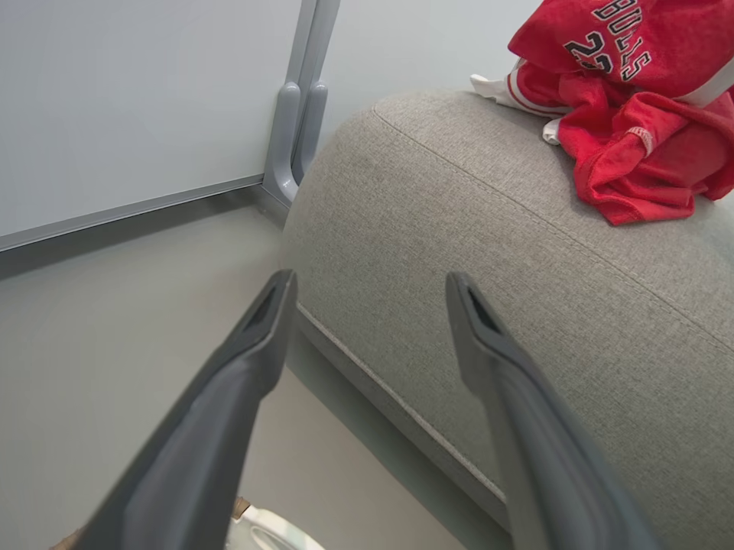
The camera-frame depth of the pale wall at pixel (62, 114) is 34.7 centimeters.
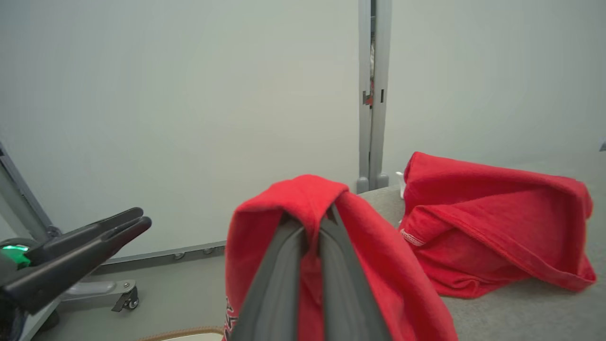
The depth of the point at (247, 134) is 63.5 centimeters.
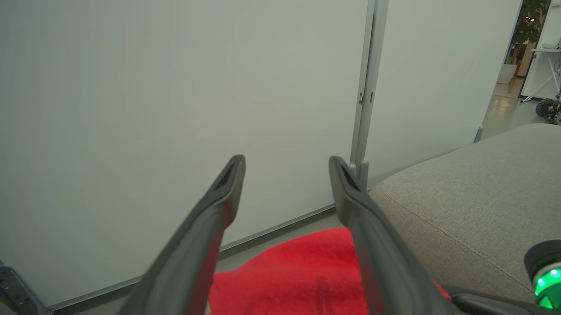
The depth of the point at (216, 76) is 47.2 centimeters.
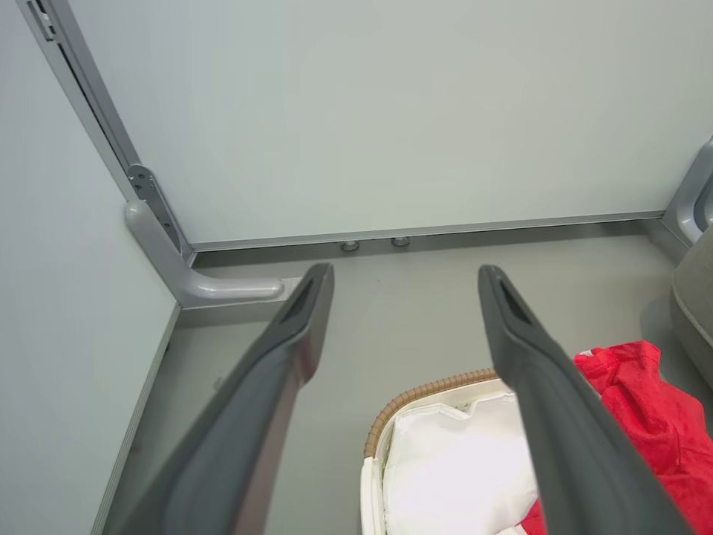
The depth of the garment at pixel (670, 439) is 29.1 centimeters.
